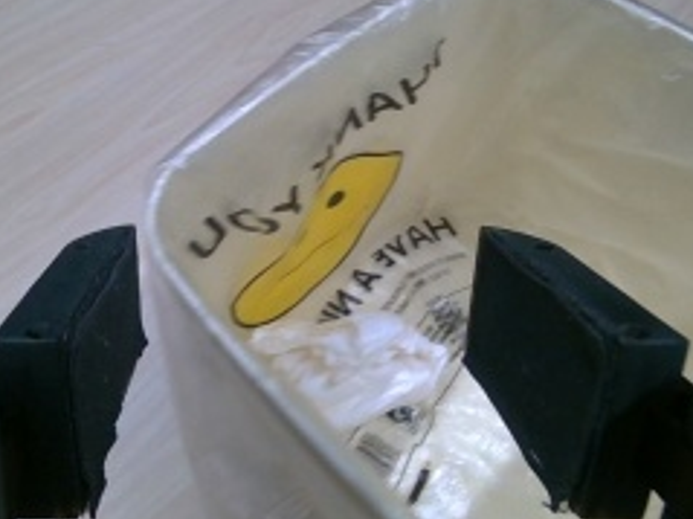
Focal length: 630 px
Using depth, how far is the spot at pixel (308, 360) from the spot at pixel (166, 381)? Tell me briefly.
0.063 metres or so.
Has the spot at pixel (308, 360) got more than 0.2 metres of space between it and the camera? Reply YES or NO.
YES
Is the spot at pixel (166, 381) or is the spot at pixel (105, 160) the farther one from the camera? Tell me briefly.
Looks like the spot at pixel (105, 160).
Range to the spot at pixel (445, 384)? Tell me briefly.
0.275 metres, roughly.
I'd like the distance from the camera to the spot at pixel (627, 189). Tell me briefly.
Close to 0.232 metres.
